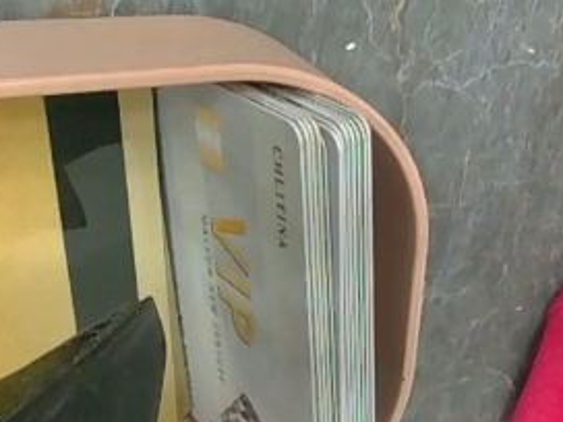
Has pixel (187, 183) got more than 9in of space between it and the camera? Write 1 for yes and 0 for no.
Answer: 0
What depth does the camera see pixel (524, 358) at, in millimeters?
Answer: 248mm, roughly.
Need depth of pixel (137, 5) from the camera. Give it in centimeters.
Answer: About 17.3cm from the camera.
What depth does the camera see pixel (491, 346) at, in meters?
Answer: Approximately 0.241m.
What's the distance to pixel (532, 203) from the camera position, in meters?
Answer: Depth: 0.225m.
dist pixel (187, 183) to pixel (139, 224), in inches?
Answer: Looks like 0.6in.
